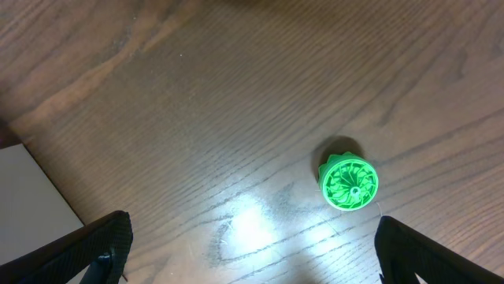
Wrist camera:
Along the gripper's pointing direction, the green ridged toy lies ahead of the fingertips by 12.4cm.
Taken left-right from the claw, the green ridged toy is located 8.7cm to the right.
